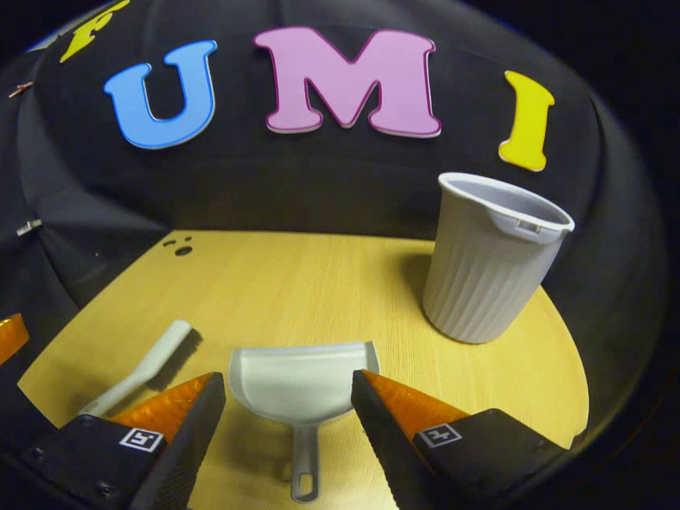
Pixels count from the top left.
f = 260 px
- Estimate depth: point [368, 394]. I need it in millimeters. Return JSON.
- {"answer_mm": 114}
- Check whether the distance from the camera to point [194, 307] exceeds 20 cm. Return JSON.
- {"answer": true}
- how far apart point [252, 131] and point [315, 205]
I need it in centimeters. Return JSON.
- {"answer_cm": 25.2}
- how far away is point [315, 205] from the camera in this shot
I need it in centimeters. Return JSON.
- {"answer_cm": 61.0}
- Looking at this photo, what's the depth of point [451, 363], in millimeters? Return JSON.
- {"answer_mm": 346}
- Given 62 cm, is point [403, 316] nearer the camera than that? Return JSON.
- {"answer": true}
